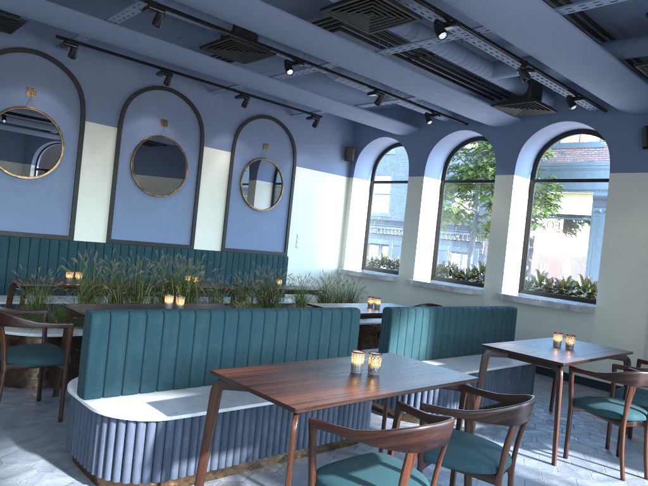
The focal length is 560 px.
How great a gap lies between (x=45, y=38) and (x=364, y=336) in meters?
5.38

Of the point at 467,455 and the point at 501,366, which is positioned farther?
the point at 501,366

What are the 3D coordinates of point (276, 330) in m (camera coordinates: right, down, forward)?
(-0.34, 0.63, 4.04)

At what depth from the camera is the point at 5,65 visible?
6.50m

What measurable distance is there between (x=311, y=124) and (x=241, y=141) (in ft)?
4.94

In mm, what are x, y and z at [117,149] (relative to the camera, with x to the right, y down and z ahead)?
(-2733, -1243, 7424)

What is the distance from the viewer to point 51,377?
473 cm

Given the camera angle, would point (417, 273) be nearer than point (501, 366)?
No

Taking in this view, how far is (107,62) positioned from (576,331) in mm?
6974

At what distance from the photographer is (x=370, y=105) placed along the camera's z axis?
322 inches

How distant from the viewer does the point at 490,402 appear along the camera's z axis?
5.34 m

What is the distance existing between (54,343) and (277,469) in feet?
7.74

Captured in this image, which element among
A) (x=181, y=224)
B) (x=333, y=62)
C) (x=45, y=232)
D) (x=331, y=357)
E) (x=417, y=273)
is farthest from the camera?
(x=417, y=273)

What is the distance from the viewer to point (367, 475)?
2.44m

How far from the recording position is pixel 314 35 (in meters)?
5.36

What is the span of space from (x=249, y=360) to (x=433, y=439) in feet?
6.18

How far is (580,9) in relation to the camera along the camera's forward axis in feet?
14.4

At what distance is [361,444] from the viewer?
13.7 ft

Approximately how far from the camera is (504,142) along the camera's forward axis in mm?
8118

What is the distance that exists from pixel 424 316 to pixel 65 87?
5.20 meters

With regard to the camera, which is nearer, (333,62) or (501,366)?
(501,366)

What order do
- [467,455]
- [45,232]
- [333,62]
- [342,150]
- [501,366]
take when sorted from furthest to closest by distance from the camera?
[342,150] > [45,232] > [333,62] > [501,366] > [467,455]

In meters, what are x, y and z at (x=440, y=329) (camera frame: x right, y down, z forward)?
(1.12, 0.83, 5.40)
